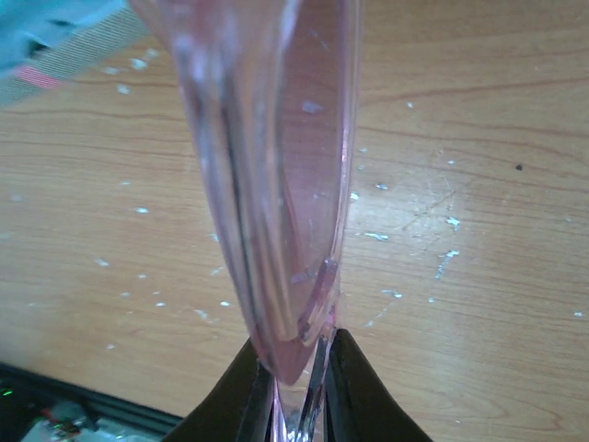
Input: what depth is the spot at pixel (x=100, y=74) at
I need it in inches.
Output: It's about 6.6 inches away.
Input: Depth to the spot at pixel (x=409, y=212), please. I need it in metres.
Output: Approximately 0.162 metres.
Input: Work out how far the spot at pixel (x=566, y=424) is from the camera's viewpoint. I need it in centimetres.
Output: 20.8 centimetres from the camera.
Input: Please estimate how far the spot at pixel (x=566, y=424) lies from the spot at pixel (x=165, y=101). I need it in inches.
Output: Best guess: 11.1 inches.
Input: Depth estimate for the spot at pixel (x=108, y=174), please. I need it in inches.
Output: The spot at pixel (x=108, y=174) sits about 8.0 inches away.
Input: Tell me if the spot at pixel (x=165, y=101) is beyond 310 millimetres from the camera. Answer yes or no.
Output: no
